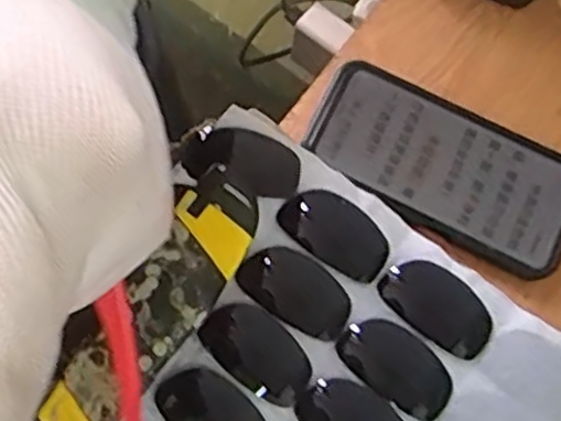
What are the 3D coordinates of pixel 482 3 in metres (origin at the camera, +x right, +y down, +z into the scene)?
(0.131, -0.139, 0.549)

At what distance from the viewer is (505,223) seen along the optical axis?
501 millimetres

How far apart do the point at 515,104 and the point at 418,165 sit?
0.077 meters

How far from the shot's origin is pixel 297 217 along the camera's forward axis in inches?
16.55

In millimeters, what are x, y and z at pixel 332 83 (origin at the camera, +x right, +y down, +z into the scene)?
(31, -82, 512)

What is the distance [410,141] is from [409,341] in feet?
0.510

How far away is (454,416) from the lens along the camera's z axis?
1.265 ft

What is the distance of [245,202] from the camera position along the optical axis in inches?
14.27

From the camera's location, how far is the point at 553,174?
20.11 inches

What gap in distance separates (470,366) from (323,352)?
0.070m

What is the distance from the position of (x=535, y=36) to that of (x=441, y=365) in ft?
0.877

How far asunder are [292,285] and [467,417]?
0.100 metres

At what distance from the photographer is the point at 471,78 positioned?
1.730 feet

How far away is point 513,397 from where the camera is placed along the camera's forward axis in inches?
15.38

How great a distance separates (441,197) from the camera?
0.495 meters

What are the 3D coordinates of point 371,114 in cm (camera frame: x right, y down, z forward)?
(5.4, -6.1, 50.3)

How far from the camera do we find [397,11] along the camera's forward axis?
0.537 meters
